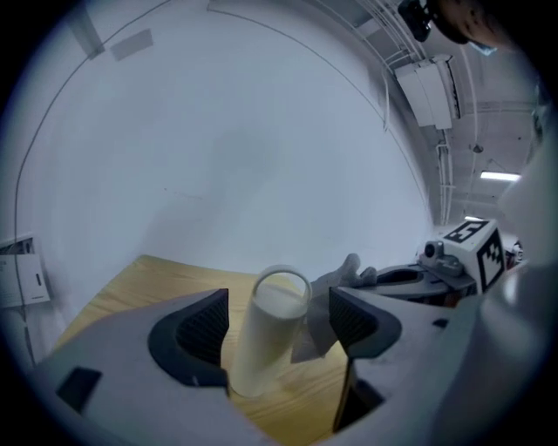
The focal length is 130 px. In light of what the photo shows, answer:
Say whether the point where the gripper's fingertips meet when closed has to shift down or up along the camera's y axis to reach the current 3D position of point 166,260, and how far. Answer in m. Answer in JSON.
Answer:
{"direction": "down", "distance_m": 0.080}

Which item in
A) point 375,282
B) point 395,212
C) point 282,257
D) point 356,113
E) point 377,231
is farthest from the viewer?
point 395,212

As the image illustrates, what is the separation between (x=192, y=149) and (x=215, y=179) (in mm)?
135

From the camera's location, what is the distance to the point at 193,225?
403mm

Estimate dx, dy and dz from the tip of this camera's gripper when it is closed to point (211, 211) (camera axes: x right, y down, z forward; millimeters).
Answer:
(-245, -95, 314)

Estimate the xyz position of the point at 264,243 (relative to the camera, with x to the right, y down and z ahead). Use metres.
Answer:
(-0.061, 0.082, 0.523)

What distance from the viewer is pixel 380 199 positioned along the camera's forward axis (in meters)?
0.864

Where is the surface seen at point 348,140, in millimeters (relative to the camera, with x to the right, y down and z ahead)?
(402, -487, 646)

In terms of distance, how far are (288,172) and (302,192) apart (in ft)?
0.368

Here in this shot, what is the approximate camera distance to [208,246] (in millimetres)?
435

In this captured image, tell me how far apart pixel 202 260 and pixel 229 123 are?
0.517 metres

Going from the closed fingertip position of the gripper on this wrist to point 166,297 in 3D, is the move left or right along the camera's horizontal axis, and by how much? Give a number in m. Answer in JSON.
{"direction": "left", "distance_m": 0.279}

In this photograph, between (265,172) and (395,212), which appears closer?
(265,172)

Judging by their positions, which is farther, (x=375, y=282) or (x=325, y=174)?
(x=325, y=174)

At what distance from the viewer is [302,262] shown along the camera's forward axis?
0.616 meters

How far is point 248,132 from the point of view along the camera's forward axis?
429 millimetres

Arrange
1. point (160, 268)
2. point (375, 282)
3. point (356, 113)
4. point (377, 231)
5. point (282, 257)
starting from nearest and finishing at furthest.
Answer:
point (375, 282)
point (160, 268)
point (282, 257)
point (356, 113)
point (377, 231)

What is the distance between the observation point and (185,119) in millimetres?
327

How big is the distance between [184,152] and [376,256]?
4.545 ft

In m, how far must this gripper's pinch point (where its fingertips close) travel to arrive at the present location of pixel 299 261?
0.522

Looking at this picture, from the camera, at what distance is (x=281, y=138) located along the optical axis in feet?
1.593

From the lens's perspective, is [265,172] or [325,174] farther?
[325,174]

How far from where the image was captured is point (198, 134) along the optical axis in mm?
360

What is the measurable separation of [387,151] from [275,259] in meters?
1.285

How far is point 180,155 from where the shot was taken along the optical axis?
34.9 centimetres

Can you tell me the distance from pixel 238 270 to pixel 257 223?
0.204 meters

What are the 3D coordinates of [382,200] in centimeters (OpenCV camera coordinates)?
(81.1, -17.8, 87.8)
